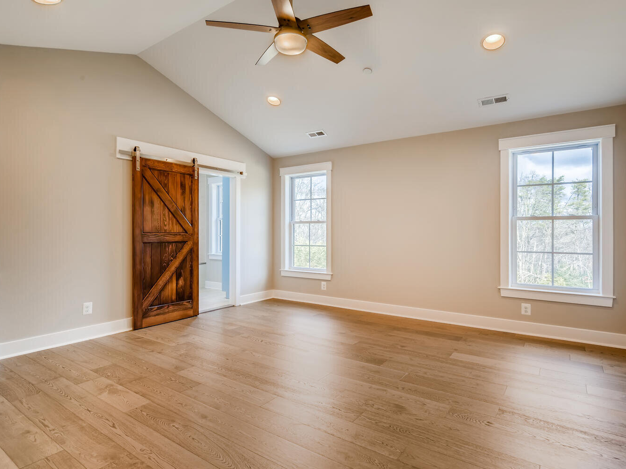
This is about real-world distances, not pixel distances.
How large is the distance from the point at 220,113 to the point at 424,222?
129 inches

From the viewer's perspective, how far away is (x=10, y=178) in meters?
3.22

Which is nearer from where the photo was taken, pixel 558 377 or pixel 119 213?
pixel 558 377

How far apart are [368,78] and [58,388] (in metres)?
4.01

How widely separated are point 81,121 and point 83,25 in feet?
3.31

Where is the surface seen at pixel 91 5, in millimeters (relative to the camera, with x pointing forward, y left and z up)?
(2812, 1784, 1841)

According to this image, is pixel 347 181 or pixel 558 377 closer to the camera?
pixel 558 377

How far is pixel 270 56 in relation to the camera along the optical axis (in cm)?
307

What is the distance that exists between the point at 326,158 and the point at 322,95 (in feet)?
4.72

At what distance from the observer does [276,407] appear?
7.71 ft

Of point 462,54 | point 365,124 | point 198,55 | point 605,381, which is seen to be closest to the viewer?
point 605,381

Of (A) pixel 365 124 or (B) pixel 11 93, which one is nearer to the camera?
(B) pixel 11 93

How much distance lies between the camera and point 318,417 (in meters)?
2.23

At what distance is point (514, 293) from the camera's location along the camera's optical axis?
13.6ft

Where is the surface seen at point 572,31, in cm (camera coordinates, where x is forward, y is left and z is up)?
(294, -211, 166)

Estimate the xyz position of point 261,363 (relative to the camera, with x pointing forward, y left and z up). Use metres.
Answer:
(3.14, 0.46, -1.15)

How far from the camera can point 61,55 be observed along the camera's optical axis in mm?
3565

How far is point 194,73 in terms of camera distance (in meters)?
4.35

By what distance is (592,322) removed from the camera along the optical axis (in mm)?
3756

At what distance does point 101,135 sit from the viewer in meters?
3.91

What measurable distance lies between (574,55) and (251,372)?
3.91 meters

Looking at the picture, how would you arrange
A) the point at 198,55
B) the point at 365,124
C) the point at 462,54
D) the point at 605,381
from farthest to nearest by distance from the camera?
the point at 365,124 > the point at 198,55 > the point at 462,54 > the point at 605,381

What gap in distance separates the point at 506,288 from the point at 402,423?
270 cm
